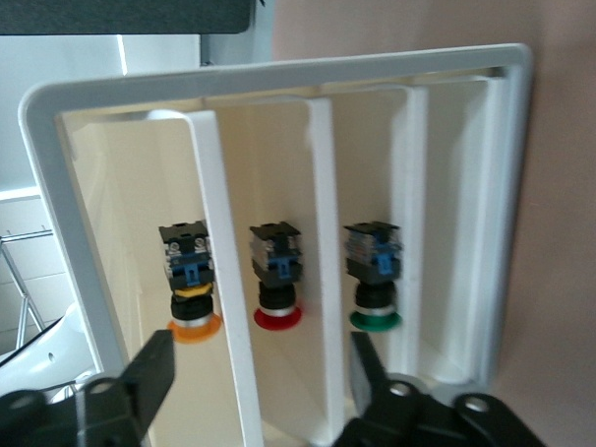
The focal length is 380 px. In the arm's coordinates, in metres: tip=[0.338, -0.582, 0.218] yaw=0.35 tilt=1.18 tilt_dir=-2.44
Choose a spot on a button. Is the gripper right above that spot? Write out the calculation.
Button: pixel (190, 285)
Going straight down, the gripper lands at: (583, 249)
Offset right in the image ~ -0.077 m
Offset up in the image ~ -0.005 m
Image right, in the arm's axes = (cos(yaw), sin(yaw)) = (cos(0.35), sin(0.35)) = (0.939, 0.343)
Image up, in the arm's axes = (-sin(yaw), cos(yaw)) = (-0.343, 0.939)
Move = offset right * image right + offset up * image up = -0.077 * (0.939, 0.343) + (-0.005) * (-0.343, 0.939) = (-0.071, -0.031) m
New position = tip + move = (0.338, -0.582) + (-0.071, -0.031) = (0.267, -0.613) m
Distance to move = sqrt((-0.071)**2 + (-0.031)**2) = 0.077 m
Lined up (within 0.02 m)? 0.077 >= 0.02, so no
